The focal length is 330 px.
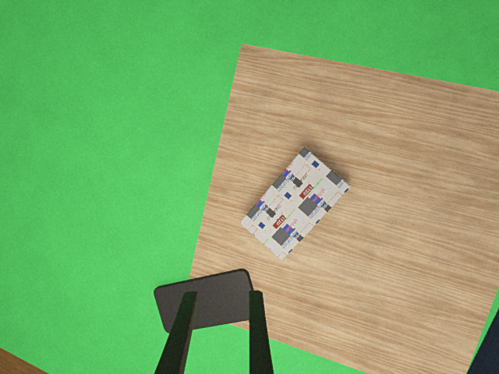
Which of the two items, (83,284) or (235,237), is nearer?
(235,237)

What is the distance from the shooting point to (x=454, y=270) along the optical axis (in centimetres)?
40.7

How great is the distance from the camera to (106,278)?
1.700 ft

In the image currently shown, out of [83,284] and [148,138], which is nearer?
[148,138]

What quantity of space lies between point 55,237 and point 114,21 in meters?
0.35

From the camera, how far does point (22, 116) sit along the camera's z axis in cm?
52.5

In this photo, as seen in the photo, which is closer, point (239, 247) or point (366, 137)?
point (366, 137)

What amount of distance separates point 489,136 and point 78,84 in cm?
55.6

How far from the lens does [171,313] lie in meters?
0.49

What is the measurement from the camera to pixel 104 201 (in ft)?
1.66

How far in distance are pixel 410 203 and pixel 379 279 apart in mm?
106

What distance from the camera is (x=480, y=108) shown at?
38.5 centimetres

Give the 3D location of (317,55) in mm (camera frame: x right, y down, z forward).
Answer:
(86, -167, 419)

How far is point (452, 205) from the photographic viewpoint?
0.40m

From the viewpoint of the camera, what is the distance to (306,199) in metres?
0.40

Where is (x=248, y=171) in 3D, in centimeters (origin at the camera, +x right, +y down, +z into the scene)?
(-0.2, -2.1, 45.2)

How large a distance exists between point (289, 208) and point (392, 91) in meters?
0.19
